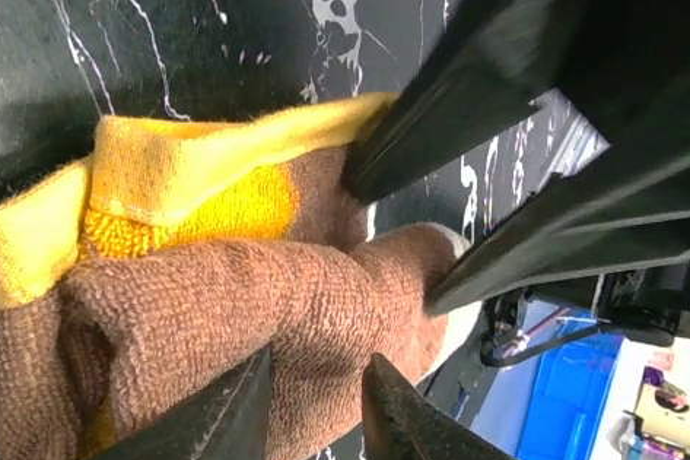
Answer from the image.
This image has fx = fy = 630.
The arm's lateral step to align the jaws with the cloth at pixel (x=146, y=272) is 2.8 cm left.
